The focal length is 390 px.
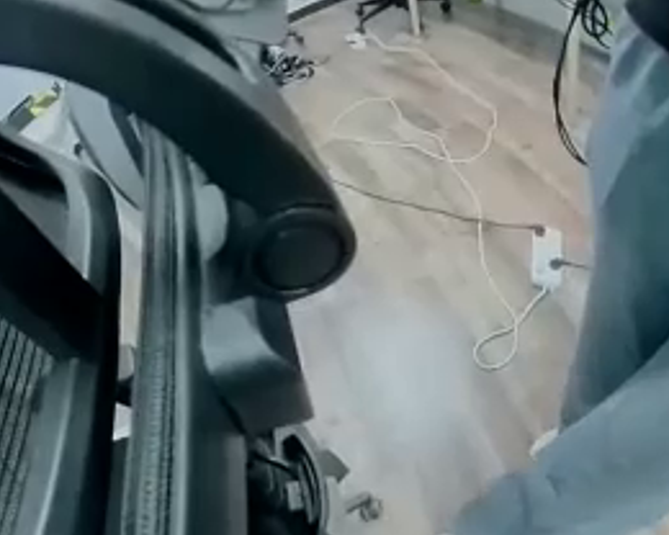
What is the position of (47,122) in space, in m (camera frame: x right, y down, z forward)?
(-1.043, -0.674, 1.326)

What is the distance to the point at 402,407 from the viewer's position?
1.058 metres

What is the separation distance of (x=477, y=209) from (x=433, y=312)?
447mm

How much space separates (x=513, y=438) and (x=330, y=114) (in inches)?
65.78

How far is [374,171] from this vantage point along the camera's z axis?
67.53 inches

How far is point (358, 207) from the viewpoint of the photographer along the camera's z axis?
5.239ft

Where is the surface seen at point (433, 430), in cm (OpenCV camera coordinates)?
(27.6, 39.8, 100.2)

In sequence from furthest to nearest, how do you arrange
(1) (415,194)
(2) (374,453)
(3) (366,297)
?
1. (1) (415,194)
2. (3) (366,297)
3. (2) (374,453)

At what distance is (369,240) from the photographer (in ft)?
4.840

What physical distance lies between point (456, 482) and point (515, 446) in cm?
17.4

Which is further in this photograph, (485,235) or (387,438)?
(485,235)

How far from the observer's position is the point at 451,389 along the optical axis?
1.069 meters

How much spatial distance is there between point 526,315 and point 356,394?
1.763 feet

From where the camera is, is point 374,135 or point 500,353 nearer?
point 500,353

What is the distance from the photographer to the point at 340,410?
1.083 meters

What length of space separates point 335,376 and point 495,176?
961mm

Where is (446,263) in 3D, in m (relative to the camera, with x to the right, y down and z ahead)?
(0.351, -0.020, 1.345)

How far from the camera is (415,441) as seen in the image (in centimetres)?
99.1

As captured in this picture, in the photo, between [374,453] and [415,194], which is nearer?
[374,453]

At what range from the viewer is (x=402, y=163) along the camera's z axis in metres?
1.711

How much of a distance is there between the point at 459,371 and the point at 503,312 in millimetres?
229

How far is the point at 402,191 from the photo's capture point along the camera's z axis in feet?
5.257

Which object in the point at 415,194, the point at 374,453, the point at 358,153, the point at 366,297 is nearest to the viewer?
the point at 374,453
